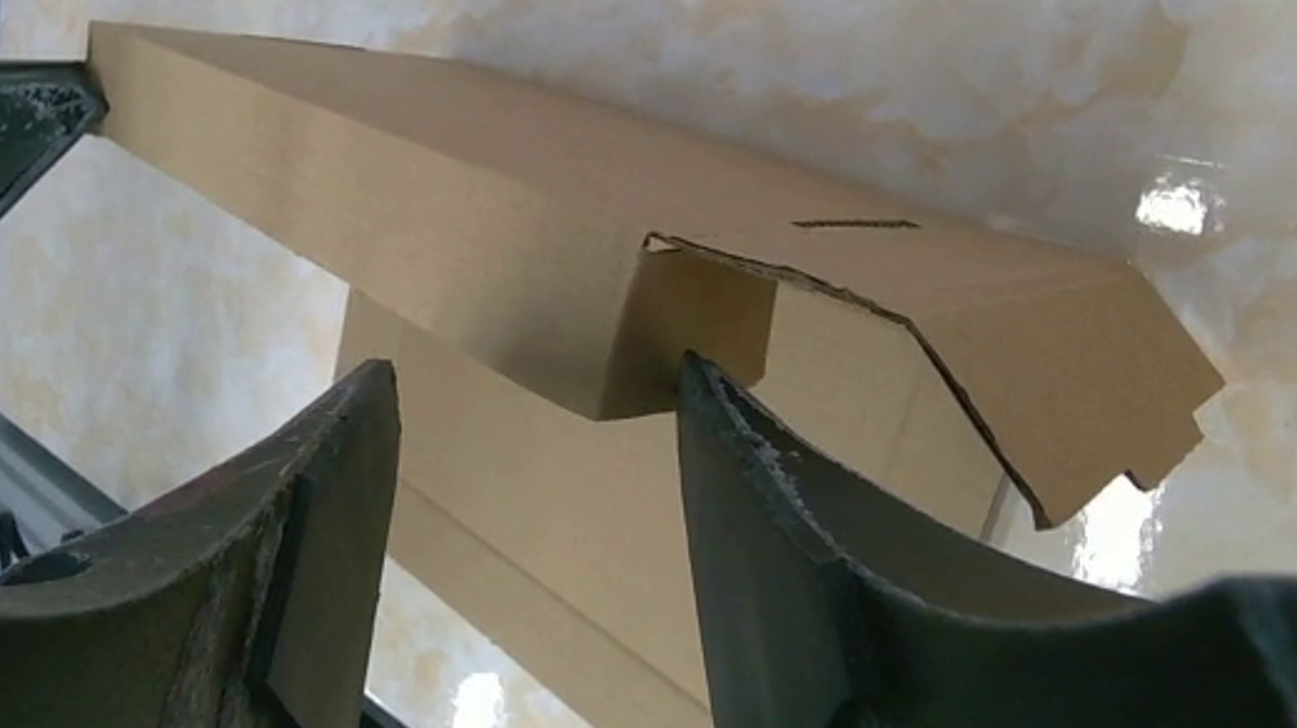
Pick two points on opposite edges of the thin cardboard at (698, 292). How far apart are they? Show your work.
Physical span: about 25.4 cm
Opposite edges: (111, 114), (1194, 443)
Apparent span = sqrt((1194 - 111)^2 + (443 - 114)^2) = 1132 px
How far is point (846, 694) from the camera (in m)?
0.065
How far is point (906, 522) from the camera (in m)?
0.087
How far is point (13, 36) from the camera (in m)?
0.631
